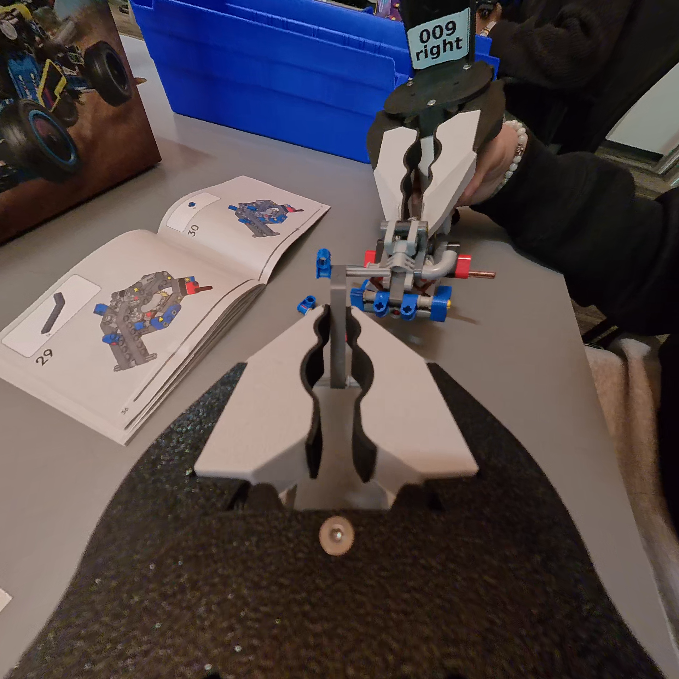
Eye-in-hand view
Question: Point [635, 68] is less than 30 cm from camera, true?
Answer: no

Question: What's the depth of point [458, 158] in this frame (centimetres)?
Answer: 17.0 cm

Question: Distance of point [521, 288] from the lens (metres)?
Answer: 0.269 m

